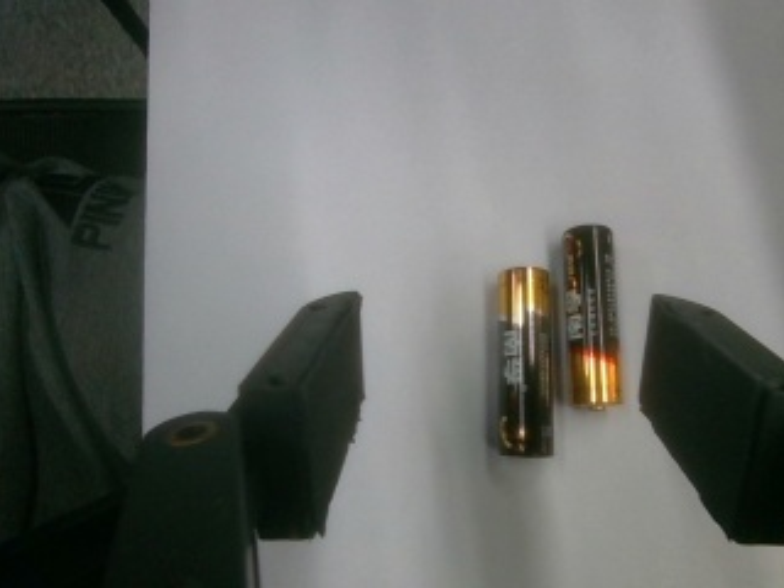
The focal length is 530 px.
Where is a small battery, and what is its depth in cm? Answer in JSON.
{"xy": [525, 341], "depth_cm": 13.7}
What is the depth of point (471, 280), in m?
0.152
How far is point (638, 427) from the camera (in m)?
0.145
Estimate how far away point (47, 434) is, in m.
0.200
